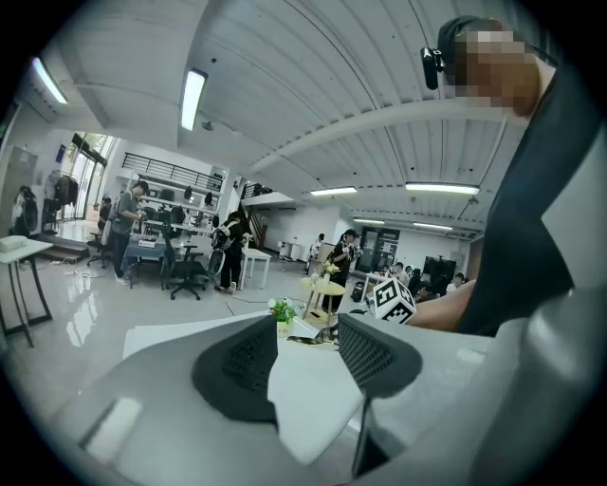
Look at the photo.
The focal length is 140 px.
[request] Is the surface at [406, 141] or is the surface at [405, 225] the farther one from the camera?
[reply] The surface at [405, 225].
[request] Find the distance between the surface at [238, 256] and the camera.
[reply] 8.1 ft.
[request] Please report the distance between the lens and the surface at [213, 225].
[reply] 8.8 ft.
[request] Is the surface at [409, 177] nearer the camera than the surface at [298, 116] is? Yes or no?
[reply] No.
